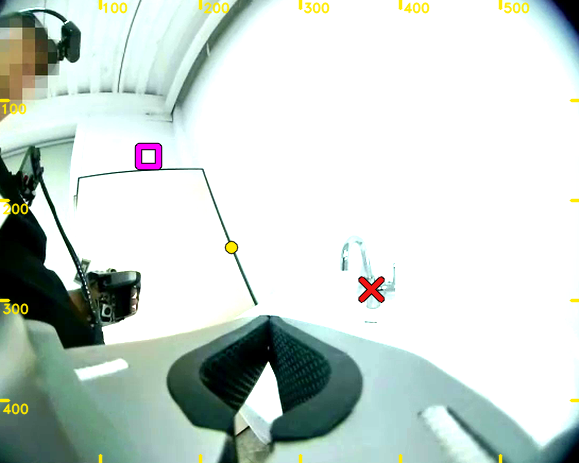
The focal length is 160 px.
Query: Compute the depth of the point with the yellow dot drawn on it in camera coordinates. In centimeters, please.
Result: 105.8 centimetres.
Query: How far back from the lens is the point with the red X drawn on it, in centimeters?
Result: 48.4 centimetres.
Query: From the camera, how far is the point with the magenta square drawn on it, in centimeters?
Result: 111.3 centimetres.
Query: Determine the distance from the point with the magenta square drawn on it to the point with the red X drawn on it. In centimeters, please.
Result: 193.0 centimetres.
